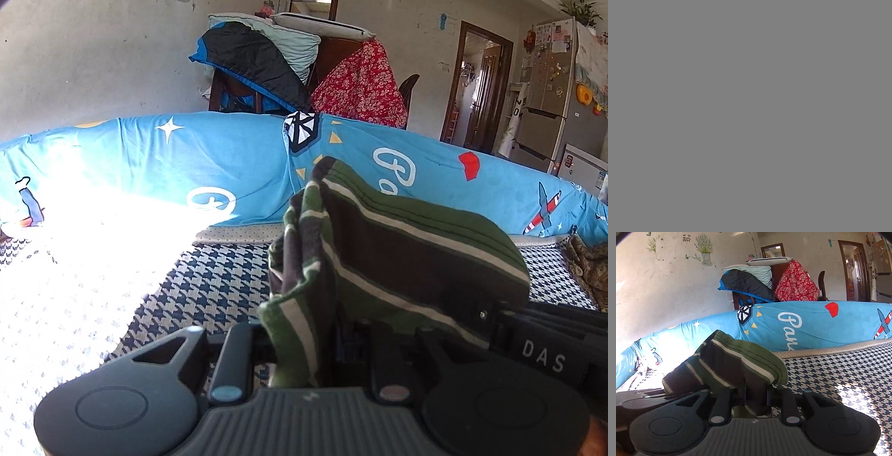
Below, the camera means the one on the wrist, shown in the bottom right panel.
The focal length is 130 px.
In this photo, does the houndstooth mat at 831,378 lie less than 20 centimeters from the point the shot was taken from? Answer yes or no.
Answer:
No.
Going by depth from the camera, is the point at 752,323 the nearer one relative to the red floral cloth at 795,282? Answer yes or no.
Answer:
Yes.
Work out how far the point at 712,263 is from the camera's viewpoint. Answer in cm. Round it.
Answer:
120 centimeters.
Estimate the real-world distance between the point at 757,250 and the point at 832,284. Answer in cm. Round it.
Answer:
224 centimeters.
